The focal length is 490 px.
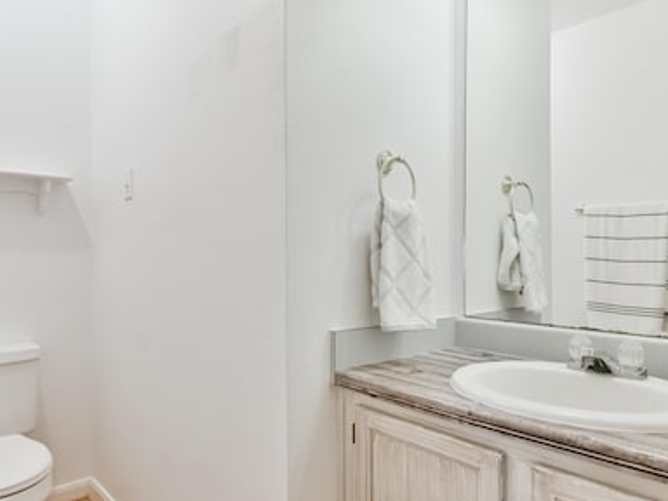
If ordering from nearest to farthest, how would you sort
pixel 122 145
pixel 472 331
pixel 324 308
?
pixel 324 308, pixel 472 331, pixel 122 145

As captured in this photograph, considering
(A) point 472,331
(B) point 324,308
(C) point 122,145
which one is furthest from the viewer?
(C) point 122,145

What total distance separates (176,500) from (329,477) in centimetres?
67

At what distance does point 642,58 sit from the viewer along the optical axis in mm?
1290

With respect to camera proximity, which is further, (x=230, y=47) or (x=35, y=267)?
(x=35, y=267)

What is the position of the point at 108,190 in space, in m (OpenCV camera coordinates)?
(-0.99, -0.26, 2.05)

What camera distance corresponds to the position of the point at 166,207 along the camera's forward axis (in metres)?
1.63

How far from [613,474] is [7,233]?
221 cm

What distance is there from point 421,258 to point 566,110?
597 millimetres

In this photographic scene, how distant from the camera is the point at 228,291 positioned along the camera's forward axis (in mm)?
1339

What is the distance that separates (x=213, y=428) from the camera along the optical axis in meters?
1.40

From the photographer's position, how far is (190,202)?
151 centimetres

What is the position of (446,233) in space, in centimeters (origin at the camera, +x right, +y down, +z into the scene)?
(35, -5, 158)

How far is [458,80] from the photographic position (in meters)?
1.60

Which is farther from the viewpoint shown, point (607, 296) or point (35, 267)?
point (35, 267)

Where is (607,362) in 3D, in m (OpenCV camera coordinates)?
(0.62, 0.26, 1.18)

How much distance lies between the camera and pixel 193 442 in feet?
4.89

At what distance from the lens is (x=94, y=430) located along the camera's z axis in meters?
2.18

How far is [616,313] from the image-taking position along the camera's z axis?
52.3 inches

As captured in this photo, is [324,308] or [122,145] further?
[122,145]

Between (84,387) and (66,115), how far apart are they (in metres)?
1.27

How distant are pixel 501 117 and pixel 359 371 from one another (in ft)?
3.01

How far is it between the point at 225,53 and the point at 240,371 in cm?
89
